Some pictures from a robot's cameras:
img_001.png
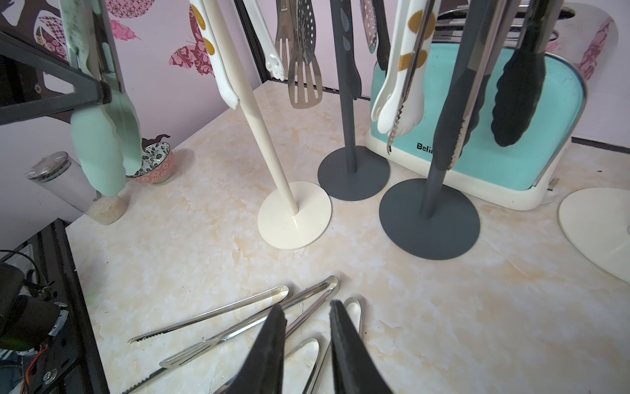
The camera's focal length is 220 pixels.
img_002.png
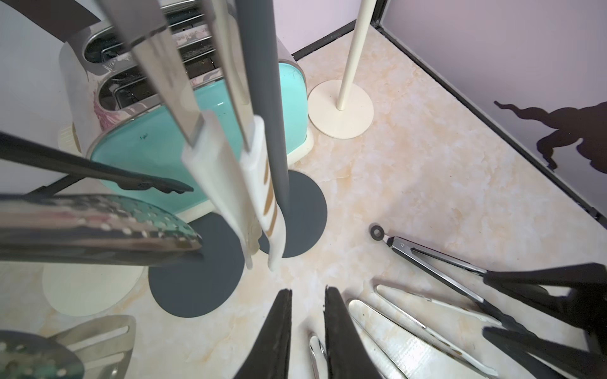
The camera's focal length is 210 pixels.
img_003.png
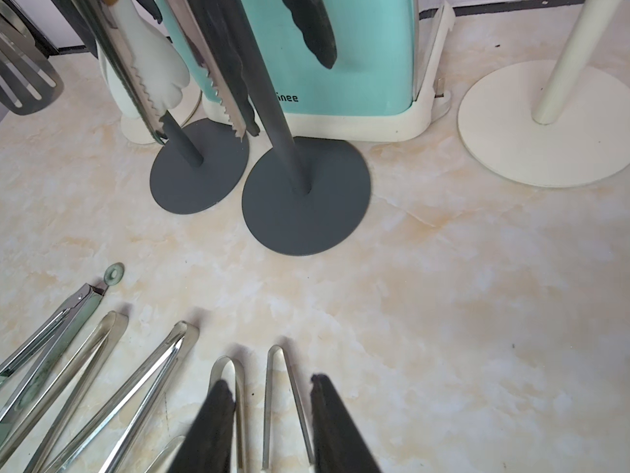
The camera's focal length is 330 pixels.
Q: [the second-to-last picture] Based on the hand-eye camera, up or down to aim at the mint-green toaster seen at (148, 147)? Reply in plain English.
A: Camera frame says up.
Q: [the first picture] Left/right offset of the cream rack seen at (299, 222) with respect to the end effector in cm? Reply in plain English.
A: That's 1.6 centimetres to the left.
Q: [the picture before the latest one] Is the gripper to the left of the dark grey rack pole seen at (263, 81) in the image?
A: No
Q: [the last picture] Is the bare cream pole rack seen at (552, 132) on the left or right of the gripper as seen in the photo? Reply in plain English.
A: Looks like right.
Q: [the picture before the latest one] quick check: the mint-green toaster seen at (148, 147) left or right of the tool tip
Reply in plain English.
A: For the mint-green toaster seen at (148, 147), it's left.
